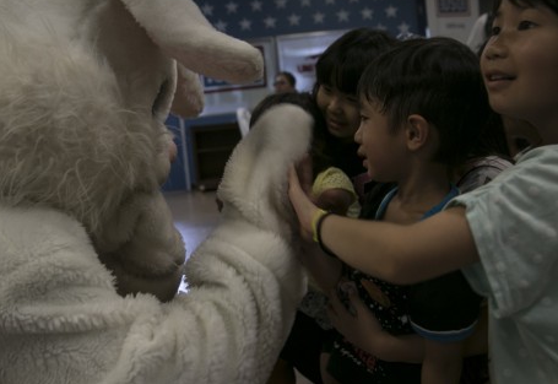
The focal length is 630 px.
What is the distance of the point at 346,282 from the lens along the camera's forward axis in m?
1.10

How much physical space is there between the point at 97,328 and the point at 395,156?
536 mm

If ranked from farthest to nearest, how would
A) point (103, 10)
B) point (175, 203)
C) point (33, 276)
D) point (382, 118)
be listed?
1. point (175, 203)
2. point (382, 118)
3. point (103, 10)
4. point (33, 276)

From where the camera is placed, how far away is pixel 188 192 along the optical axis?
774 centimetres

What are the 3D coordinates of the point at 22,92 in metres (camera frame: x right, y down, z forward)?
(-0.29, -0.11, 0.71)

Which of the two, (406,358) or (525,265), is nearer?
(525,265)

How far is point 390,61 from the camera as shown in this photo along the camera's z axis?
3.31ft

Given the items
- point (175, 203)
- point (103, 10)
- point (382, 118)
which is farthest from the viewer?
point (175, 203)

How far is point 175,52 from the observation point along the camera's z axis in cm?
76

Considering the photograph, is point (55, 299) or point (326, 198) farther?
point (326, 198)

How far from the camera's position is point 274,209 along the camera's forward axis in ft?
2.77

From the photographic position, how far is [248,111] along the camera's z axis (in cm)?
754

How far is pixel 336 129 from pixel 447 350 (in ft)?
1.90

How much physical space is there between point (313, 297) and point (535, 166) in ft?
2.62

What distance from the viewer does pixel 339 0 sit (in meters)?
7.81

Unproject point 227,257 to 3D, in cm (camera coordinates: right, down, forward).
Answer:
(-6, 8, 79)

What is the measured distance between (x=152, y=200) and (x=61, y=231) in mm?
165

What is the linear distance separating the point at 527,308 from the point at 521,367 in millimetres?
110

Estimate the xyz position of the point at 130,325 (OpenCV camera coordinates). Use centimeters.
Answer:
(-17, 15, 71)

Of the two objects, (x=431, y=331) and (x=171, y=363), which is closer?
(x=171, y=363)

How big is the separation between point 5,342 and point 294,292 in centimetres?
35

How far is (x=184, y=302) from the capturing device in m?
0.77

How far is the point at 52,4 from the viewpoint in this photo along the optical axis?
0.78 metres
